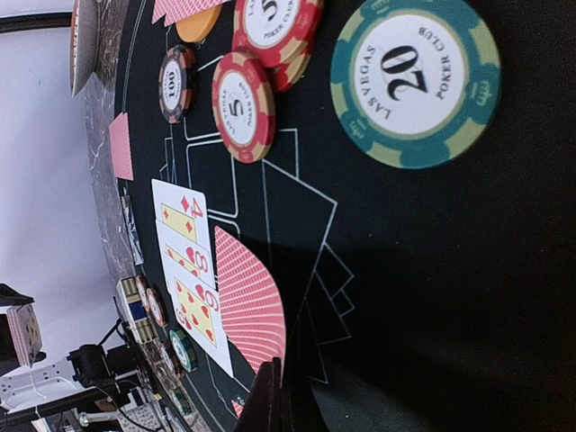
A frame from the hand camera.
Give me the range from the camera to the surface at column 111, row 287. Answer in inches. 28.4 inches
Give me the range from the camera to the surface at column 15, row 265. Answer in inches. 21.4 inches
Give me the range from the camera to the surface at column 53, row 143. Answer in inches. 22.3 inches
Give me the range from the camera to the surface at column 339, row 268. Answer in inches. 3.5 inches
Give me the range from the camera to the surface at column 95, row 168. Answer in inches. 20.1 inches
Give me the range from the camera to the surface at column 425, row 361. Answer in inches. 2.8 inches
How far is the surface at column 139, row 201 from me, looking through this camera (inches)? 10.0 inches
